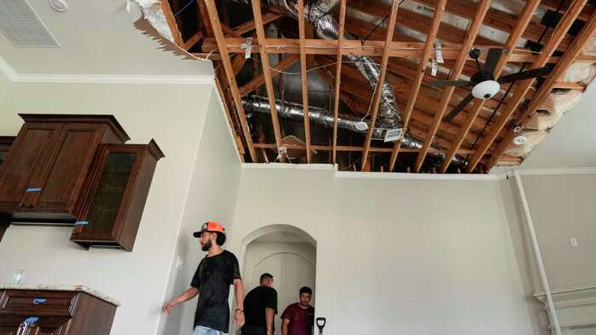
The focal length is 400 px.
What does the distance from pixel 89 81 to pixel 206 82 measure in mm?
1349

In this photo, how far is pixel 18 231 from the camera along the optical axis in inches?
154

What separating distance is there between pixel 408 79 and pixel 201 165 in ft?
9.89

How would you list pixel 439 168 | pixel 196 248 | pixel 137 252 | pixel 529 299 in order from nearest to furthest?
1. pixel 137 252
2. pixel 196 248
3. pixel 529 299
4. pixel 439 168

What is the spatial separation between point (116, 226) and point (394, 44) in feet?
10.4

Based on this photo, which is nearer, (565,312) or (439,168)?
(565,312)

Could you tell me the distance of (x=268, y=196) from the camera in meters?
6.05

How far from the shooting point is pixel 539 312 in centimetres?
515

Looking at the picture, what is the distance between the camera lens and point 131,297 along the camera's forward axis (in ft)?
11.6

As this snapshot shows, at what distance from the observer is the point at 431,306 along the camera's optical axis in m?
5.35

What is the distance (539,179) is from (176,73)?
16.8ft

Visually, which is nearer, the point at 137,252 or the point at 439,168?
the point at 137,252

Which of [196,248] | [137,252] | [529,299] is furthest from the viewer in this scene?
[529,299]

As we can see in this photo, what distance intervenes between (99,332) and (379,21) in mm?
4131

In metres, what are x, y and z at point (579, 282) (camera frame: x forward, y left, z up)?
(4.80, -3.50, -1.43)

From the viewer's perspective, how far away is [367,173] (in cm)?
629

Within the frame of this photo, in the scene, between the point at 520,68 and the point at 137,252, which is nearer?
the point at 137,252

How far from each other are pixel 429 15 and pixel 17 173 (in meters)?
4.37

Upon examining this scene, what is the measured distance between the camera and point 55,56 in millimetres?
4538

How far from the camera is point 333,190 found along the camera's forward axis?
6.06 m

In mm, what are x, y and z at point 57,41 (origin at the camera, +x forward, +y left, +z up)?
(4312, 2473, 1309)

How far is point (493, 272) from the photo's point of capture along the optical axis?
217 inches

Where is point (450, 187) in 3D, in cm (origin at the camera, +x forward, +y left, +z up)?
(616, -240, -31)
